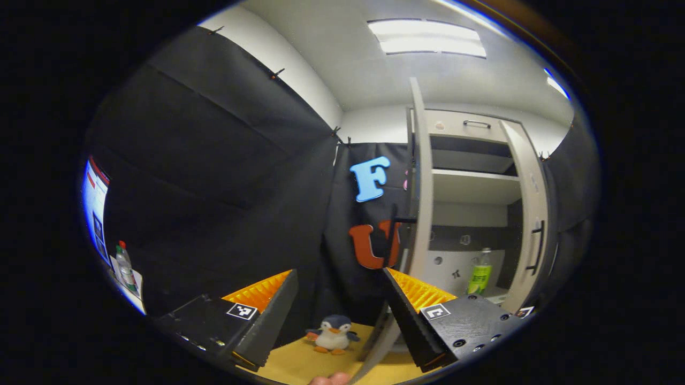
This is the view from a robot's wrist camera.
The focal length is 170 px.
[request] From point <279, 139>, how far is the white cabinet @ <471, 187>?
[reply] 81.7 centimetres
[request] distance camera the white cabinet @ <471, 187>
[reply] 45.7 centimetres
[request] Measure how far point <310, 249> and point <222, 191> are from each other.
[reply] 54.0 centimetres
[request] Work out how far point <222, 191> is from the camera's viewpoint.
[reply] 49.7 centimetres
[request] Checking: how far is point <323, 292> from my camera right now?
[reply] 77.3 centimetres
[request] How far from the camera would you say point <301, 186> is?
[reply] 82.7 centimetres
